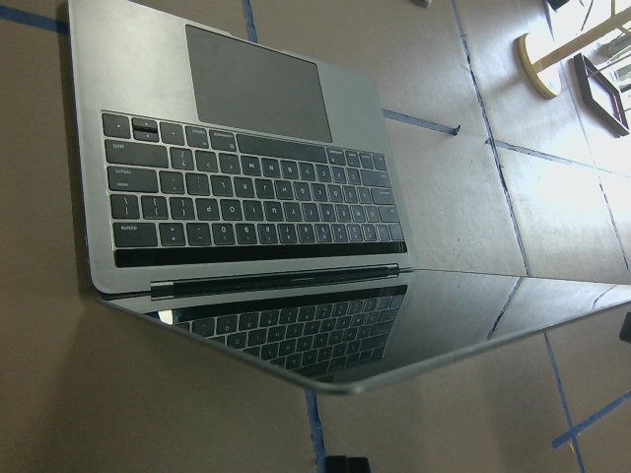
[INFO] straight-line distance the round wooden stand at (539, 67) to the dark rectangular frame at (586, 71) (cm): 26.7
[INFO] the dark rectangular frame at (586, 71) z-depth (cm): 101.9
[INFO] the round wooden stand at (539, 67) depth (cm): 84.2
